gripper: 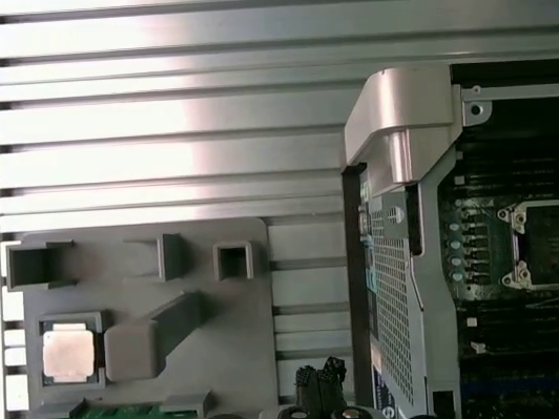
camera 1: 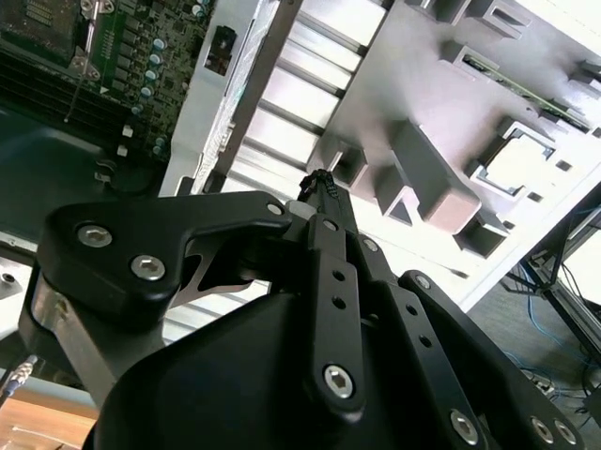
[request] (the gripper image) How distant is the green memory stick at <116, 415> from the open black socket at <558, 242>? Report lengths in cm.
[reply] 39.7
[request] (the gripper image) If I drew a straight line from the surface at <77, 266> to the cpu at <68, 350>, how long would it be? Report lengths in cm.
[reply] 7.1
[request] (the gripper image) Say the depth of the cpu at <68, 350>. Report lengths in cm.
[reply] 35.0
